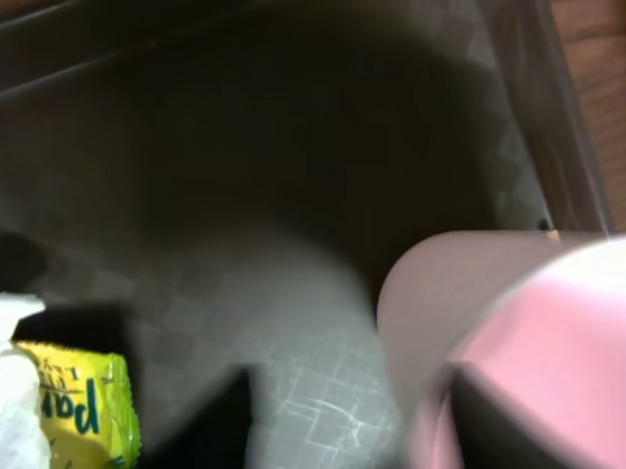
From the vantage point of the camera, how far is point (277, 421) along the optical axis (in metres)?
0.156

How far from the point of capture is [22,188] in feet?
0.462

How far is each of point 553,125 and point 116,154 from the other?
0.154m

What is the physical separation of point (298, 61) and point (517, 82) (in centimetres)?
8.0

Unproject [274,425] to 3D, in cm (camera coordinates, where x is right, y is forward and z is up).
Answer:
(-1.4, 15.7, -7.0)

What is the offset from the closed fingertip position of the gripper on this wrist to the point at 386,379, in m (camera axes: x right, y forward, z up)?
(0.020, 0.063, -0.021)

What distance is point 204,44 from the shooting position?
14.0 cm

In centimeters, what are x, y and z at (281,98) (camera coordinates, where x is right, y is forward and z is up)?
(-1.0, 14.4, 4.6)

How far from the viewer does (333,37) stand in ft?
0.468

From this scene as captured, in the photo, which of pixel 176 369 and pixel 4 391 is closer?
pixel 4 391

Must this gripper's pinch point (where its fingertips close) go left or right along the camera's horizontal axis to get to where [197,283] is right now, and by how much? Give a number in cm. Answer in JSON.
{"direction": "left", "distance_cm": 4.7}

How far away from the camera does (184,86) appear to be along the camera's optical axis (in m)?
0.141

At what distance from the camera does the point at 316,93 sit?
144mm

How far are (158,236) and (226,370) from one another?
5.2cm

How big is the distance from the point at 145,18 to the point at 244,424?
12.4 centimetres

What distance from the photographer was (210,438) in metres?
0.070

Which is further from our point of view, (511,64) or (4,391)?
(511,64)

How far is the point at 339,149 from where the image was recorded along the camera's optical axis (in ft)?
0.482

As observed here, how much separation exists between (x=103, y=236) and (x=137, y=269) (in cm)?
1.5

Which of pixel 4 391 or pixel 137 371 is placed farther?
pixel 137 371

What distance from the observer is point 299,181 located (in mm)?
147

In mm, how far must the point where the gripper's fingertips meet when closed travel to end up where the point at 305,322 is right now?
59

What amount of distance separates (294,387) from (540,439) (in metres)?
0.109

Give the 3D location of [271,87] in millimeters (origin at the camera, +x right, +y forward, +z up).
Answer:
(-13, 143, 49)

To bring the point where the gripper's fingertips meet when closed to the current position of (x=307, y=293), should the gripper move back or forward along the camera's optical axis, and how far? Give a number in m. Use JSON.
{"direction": "forward", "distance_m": 0.057}
